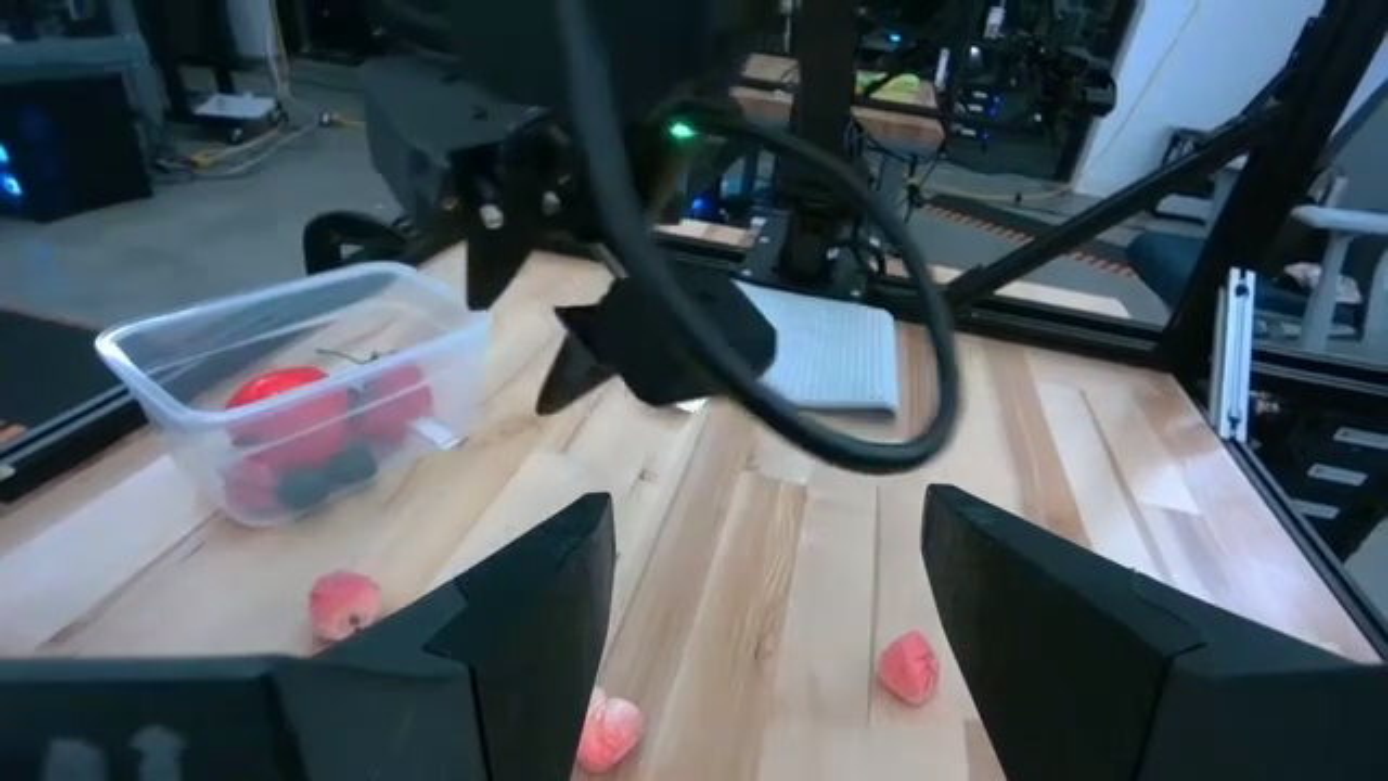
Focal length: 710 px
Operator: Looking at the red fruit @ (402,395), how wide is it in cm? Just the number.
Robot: 4.3
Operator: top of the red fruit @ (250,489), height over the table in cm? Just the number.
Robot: 4.7
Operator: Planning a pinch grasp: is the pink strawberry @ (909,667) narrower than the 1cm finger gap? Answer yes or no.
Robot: No.
